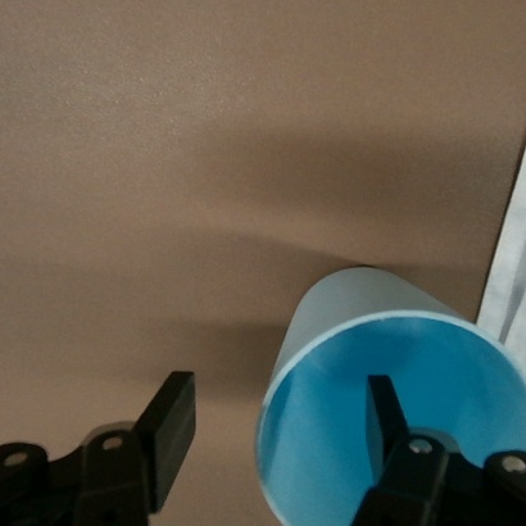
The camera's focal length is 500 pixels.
How much do the fingers need to go left or right to get in line with the cup at x=461, y=391?
Options: left 6.3 centimetres | right 6.3 centimetres
right 6.3 centimetres

How far is the cup at x=461, y=391 from me, looking through this camera?
Options: 17.2 centimetres | 11.6 centimetres | 7.9 centimetres | 25.4 centimetres
17.2 centimetres

From the hand camera, give the cup at x=461, y=391's vertical offset from the gripper centerline.
Up 0.3 centimetres

